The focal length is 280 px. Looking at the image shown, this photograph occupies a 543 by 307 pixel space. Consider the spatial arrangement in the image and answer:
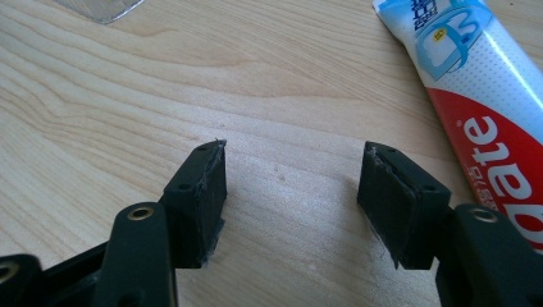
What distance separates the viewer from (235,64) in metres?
0.14

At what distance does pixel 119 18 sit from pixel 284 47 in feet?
0.33

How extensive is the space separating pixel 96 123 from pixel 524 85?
163mm

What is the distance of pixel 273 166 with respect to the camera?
11.5 centimetres

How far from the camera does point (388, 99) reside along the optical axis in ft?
0.44

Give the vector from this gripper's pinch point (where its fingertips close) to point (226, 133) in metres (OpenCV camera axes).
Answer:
(-0.029, -0.015, 0.011)

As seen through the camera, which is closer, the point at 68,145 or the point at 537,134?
the point at 537,134

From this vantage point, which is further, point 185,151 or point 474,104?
point 185,151

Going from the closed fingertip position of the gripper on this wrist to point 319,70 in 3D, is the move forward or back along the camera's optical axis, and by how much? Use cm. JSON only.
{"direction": "forward", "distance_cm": 2.9}

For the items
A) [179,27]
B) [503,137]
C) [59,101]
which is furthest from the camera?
[179,27]

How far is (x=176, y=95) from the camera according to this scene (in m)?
0.13

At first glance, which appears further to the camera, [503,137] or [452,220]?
[503,137]

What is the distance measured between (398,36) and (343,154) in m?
0.07

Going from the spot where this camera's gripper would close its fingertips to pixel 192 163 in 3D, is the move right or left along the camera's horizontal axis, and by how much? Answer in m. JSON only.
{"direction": "left", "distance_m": 0.031}

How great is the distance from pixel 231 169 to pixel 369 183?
0.179ft

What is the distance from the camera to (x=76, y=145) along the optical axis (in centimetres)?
12.0

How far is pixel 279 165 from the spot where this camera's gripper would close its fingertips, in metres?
0.006

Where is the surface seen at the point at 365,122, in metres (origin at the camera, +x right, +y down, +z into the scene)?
(0.043, -0.014, 0.126)

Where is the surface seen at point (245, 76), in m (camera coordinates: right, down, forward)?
(-0.013, -0.039, 0.140)

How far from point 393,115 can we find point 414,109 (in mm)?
11

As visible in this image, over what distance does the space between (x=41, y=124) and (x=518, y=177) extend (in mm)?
183

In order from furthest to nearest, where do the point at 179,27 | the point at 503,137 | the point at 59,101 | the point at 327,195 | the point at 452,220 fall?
the point at 179,27, the point at 59,101, the point at 327,195, the point at 503,137, the point at 452,220

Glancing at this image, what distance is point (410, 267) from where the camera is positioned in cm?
7.2

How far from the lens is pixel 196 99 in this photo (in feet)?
0.43

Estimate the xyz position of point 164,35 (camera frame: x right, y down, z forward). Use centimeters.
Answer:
(-5.9, -6.6, 15.5)

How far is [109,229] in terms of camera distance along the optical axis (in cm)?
10.2

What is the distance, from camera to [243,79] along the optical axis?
0.14 metres
